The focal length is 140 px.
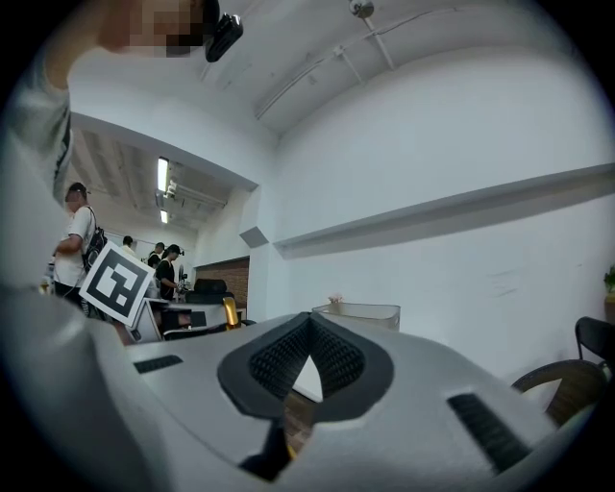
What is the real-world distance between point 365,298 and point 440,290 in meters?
0.445

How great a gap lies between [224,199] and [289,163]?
2.576 meters

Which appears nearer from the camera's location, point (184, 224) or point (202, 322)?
point (202, 322)

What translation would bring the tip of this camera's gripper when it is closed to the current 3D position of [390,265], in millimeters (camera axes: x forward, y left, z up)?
(702, -504, -90)

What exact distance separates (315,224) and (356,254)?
0.363 metres

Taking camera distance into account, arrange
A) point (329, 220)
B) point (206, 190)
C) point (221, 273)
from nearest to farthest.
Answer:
point (329, 220), point (221, 273), point (206, 190)

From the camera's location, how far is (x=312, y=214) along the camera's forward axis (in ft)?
3.582

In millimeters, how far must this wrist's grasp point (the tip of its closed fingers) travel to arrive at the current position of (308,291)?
1127

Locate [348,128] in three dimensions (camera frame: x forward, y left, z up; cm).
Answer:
(104.2, -34.1, 98.6)

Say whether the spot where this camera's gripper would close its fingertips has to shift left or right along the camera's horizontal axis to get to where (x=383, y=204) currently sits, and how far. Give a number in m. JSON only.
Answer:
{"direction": "right", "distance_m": 0.426}

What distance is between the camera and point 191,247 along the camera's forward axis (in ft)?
16.366

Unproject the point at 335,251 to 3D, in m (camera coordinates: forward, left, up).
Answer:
(1.086, -0.205, -0.069)

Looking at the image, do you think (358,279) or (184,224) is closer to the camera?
(358,279)

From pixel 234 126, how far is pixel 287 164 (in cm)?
80.8

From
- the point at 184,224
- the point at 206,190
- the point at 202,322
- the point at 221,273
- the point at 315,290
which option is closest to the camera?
the point at 202,322

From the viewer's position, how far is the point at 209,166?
1.169 m

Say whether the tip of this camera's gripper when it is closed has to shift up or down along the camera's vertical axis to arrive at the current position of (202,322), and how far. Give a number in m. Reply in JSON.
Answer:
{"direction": "down", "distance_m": 0.041}

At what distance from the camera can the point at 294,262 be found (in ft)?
4.444

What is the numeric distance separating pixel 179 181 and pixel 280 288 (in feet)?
11.547

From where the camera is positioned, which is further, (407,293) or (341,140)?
(341,140)

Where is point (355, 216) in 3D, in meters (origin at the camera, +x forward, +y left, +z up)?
(0.852, -0.281, 0.156)

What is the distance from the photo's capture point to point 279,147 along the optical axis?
180.0cm

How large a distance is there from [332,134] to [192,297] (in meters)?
2.055

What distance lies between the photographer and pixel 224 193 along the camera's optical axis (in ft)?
10.585

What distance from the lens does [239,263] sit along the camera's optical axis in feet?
7.214

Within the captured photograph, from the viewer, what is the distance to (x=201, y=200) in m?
3.109

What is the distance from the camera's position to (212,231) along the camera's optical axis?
11.286 feet
